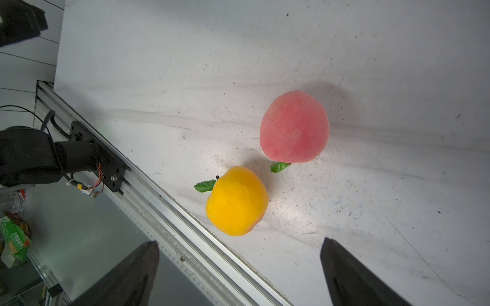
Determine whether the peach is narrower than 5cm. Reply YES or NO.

NO

